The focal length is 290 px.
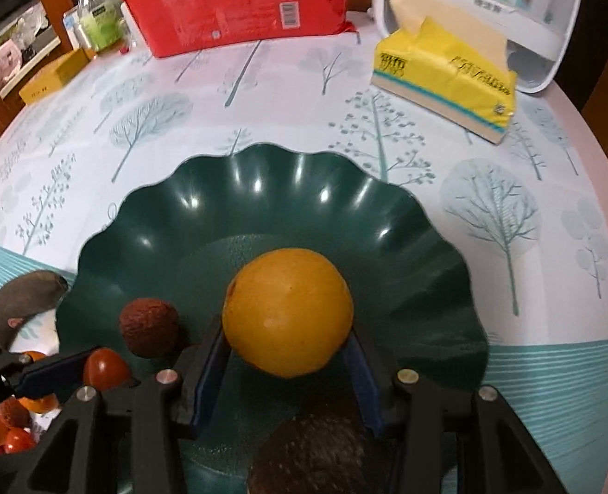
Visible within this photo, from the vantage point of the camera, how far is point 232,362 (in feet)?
0.44

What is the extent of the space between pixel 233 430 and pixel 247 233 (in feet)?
0.37

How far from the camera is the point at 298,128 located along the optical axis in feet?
0.71

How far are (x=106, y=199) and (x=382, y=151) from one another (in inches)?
9.04

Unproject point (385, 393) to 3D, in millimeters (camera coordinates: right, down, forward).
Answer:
(24, 43, 73)

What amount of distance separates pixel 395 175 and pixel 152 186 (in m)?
0.17

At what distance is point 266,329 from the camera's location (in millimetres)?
93

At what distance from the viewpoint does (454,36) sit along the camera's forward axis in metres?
0.17

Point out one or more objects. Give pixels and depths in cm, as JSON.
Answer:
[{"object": "green plate", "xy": [424, 225], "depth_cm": 14.5}, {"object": "orange", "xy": [287, 311], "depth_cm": 9.4}, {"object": "brown fruit", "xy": [313, 466], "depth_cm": 7.0}]

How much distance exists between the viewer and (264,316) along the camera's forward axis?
0.309 feet

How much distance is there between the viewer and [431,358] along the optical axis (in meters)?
0.12

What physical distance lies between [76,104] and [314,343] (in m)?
0.47

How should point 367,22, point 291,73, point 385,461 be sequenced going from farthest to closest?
point 367,22 → point 291,73 → point 385,461

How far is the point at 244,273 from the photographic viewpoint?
0.346ft

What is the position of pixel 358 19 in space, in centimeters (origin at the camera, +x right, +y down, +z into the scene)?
(9.4, -36.1, 33.7)

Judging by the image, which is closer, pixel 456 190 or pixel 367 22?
pixel 456 190

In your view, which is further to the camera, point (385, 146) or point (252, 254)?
point (385, 146)

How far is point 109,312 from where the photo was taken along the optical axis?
0.469ft
